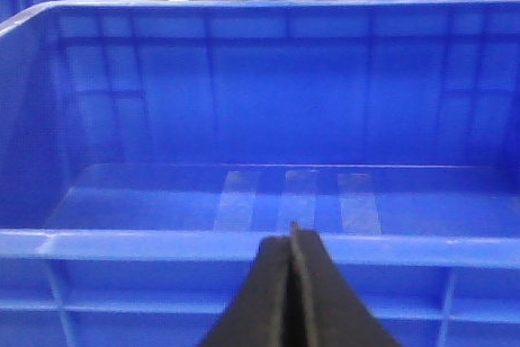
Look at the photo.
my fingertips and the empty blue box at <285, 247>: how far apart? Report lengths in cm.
1.5
